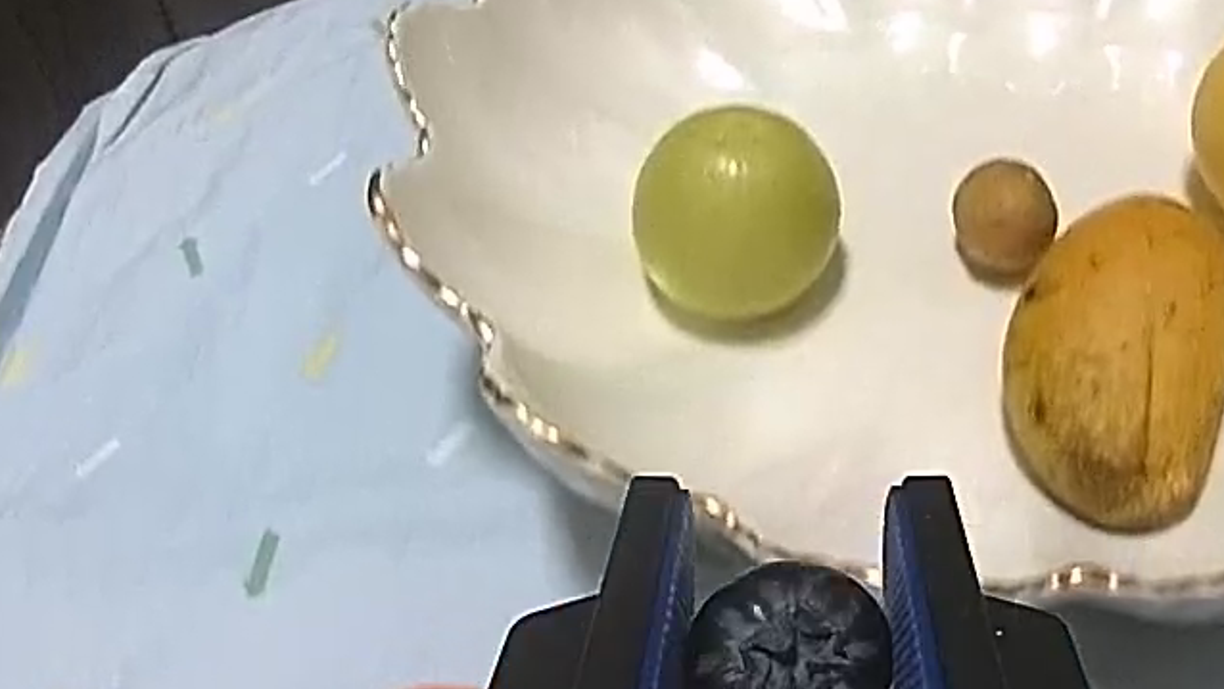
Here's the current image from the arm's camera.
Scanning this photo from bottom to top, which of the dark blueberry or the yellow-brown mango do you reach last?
the yellow-brown mango
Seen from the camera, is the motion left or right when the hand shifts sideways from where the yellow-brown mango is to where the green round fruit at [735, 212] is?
left
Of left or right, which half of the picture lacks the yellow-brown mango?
left
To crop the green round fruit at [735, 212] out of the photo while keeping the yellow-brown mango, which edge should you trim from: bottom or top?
top
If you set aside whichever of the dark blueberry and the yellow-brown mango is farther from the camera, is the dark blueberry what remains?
yes
